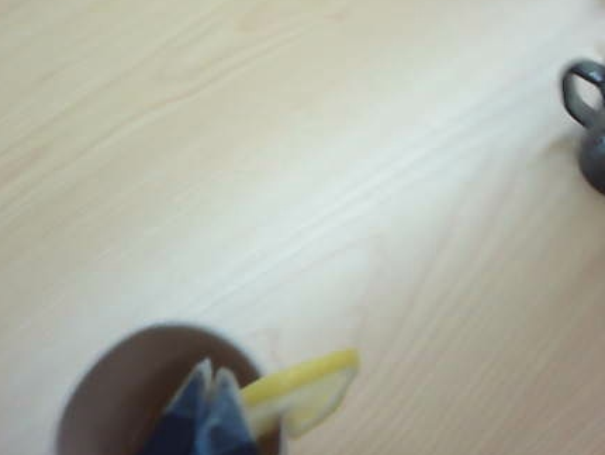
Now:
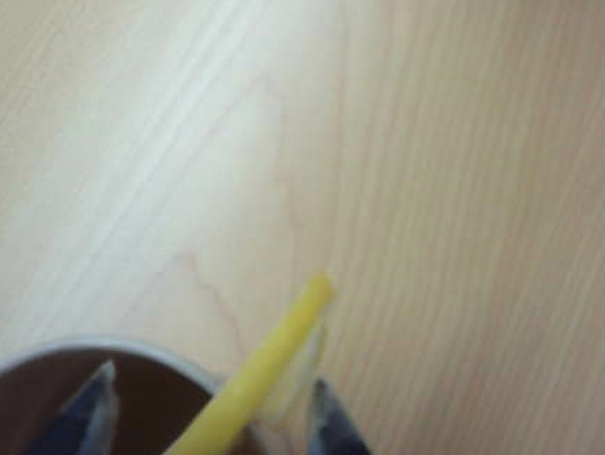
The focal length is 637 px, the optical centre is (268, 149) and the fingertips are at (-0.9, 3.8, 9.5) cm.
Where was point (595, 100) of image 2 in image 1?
out of view
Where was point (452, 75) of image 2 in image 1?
[511, 296]
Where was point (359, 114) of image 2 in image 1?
[432, 293]
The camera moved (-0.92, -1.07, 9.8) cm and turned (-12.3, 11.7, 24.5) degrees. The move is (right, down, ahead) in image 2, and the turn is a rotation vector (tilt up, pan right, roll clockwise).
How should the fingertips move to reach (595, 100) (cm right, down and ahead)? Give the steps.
Same point in image 1: out of view, so can't triangulate
Depth ≈ 21.9 cm
Right of the camera = (x − centre x) × depth / focal length = (595 − 268) × 21.9 / 637 = 11.2 cm
Down from the camera = (y − centre y) × depth / focal length = (100 − 149) × 21.9 / 637 = -1.7 cm
Offset = (right, down, depth) − fingertips = (11.2, -1.7, 21.9) − (-0.9, 3.8, 9.5) = (12.1, -5.5, 12.4) cm
Between the fingers? no
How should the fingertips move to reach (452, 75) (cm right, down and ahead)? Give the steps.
Same point in image 1: (511, 296)
Lens distortion: small
With the camera's turn undone = (511, 296) rotated by (12.3, -11.7, -24.5) degrees = (380, 77)
Parallax in x = 380 − 452 = -72 px
Pixels from centre = 380 − 268 = 112 px
Depth = (focal length × move right − pixels from centre × move ahead) / parallax = (637 × (-0.92) − 112 × 9.8) / (-72) = (-586.04 − 1097.6) / (-72) = -1683.64 / (-72) = 23.4 cm
Right of the camera = (x − centre x) × depth / focal length = (452 − 268) × 23.4 / 637 = 6.8 cm
Down from the camera = (y − centre y) × depth / focal length = (75 − 149) × 23.4 / 637 = -2.7 cm
Offset = (right, down, depth) − fingertips = (6.8, -2.7, 23.4) − (-0.9, 3.8, 9.5) = (7.7, -6.5, 13.9) cm
Between the fingers? no
